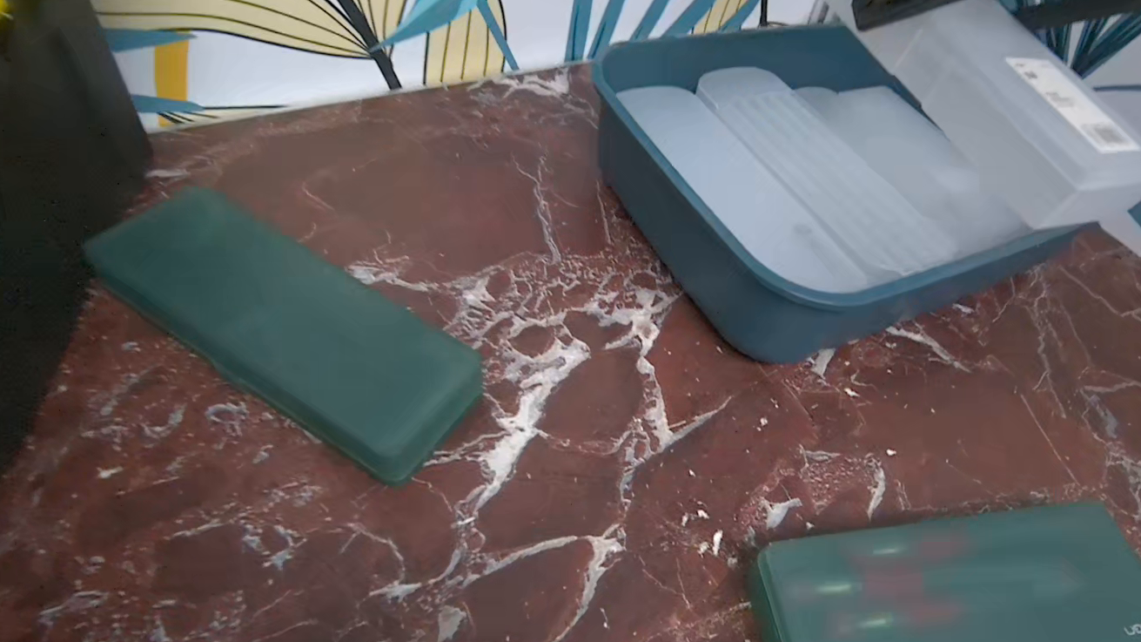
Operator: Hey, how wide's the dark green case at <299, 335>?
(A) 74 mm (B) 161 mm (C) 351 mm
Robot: (A) 74 mm
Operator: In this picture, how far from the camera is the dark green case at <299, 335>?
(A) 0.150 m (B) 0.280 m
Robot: (B) 0.280 m
